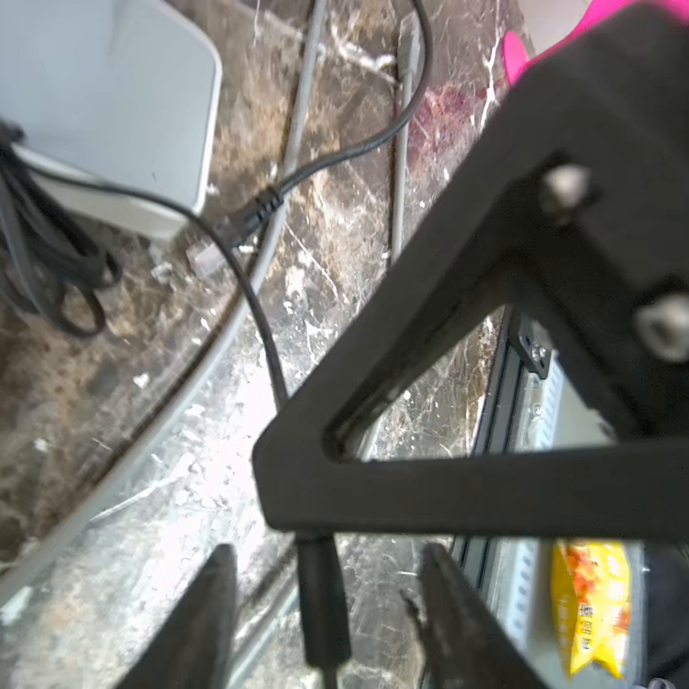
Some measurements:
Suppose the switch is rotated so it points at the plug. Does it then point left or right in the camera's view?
Right
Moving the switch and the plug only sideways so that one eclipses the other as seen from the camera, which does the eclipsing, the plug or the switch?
The plug
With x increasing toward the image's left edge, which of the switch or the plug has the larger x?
The switch
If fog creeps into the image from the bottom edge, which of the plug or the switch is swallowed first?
The plug
